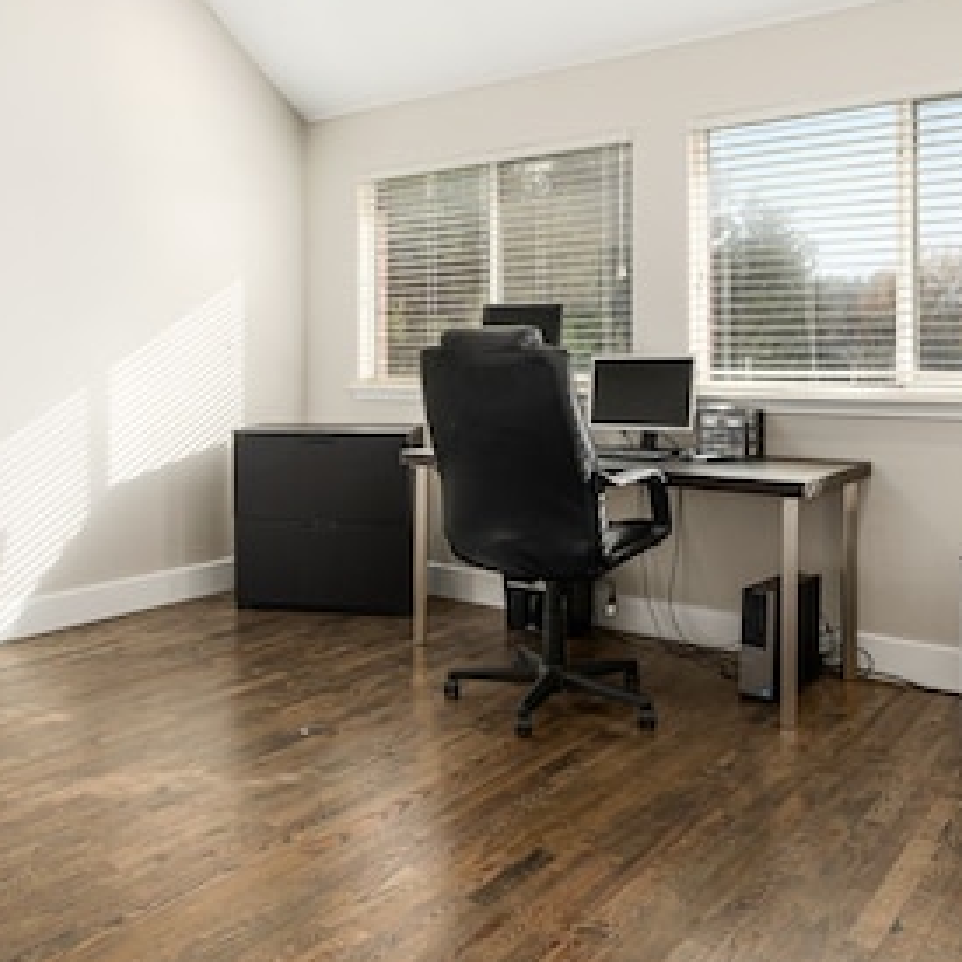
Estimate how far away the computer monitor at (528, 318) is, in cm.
444.9
